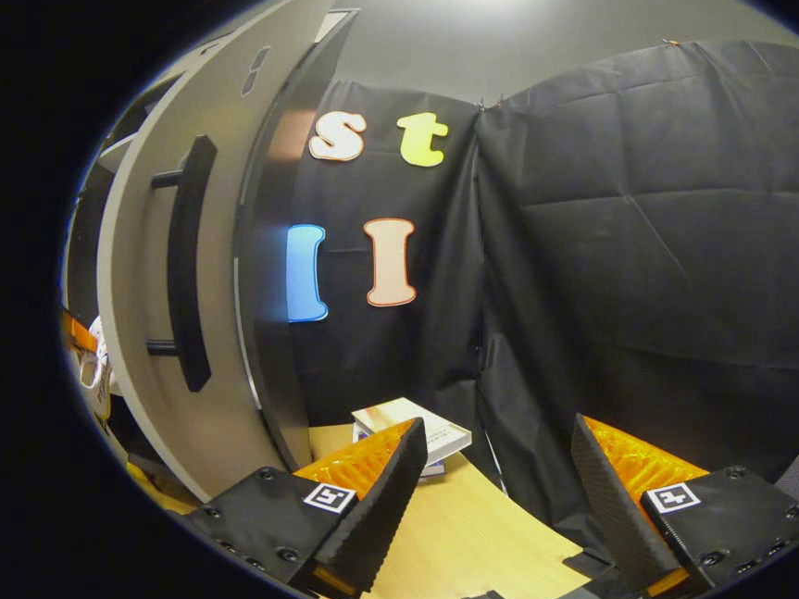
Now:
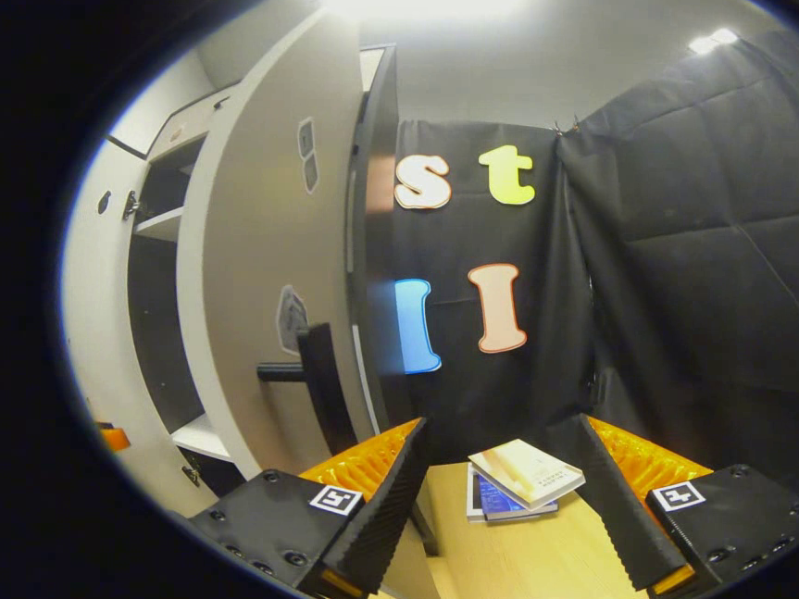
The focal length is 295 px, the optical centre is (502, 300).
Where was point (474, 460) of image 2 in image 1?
[358, 417]
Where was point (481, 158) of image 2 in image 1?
[400, 121]
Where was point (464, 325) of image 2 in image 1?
[354, 275]
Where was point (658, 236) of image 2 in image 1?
[552, 202]
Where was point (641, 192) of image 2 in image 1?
[543, 162]
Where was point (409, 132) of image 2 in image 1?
[339, 92]
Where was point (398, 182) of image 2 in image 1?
[314, 134]
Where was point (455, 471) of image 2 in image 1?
[343, 430]
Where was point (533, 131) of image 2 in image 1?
[457, 104]
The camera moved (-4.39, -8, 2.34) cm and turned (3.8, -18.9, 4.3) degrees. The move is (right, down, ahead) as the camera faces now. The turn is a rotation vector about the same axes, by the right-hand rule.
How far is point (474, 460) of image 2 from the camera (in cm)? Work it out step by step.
Same point in image 1: (358, 417)
Lens distortion: too large to triangulate
Depth by eye ~ 66.6 cm
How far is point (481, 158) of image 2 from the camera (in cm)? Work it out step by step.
Same point in image 1: (400, 121)
Lens distortion: too large to triangulate
Depth by eye ~ 90.3 cm
